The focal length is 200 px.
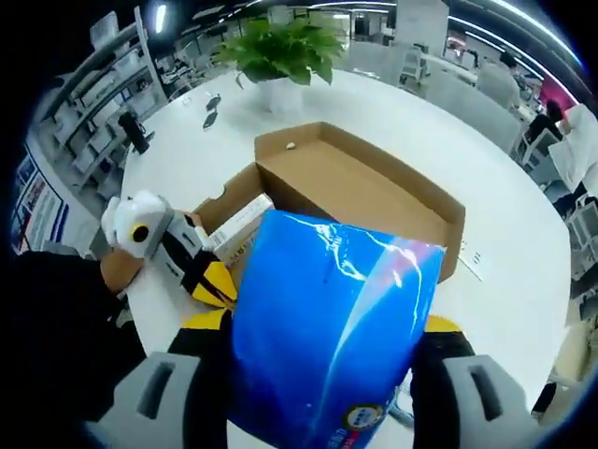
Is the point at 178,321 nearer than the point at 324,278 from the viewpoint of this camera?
No

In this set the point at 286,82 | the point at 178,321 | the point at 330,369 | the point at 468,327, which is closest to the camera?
the point at 330,369

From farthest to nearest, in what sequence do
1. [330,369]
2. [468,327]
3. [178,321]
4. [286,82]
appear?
[286,82] → [178,321] → [468,327] → [330,369]

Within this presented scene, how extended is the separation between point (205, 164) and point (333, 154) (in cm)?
34.8

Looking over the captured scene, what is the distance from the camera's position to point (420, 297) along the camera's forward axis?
0.073 metres

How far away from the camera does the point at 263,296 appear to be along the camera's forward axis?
87mm

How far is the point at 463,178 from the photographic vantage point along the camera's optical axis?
378 mm

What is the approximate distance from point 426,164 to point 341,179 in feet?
0.881

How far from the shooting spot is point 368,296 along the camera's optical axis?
0.075 meters

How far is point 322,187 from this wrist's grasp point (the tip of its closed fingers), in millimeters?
178

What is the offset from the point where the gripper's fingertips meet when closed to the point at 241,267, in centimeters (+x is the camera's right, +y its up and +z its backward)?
(-12.8, -0.6, -17.3)

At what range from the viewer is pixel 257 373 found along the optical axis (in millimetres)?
75

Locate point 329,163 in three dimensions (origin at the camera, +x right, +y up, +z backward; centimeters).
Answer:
(2.6, 10.9, -31.3)

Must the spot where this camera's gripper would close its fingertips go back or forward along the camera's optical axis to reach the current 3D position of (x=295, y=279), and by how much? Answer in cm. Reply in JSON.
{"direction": "back", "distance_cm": 4.2}

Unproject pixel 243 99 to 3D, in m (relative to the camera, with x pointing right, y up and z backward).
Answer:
(-0.295, 0.543, -0.661)

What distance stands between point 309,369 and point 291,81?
0.627 m

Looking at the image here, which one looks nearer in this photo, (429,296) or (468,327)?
(429,296)

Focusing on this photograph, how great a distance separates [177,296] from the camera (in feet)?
0.921

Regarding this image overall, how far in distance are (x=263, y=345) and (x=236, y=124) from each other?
64.6 cm

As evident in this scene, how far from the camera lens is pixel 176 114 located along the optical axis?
733mm

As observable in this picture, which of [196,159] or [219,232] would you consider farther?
[196,159]

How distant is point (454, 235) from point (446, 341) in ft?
0.726

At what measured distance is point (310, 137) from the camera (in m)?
0.344

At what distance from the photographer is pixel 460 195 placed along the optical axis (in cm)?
35.1

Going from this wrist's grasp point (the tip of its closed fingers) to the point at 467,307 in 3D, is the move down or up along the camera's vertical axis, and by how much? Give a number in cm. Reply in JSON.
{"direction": "down", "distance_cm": 7.7}

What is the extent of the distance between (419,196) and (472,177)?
27.5cm

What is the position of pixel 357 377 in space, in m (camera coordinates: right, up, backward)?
(0.019, -0.063, -0.065)
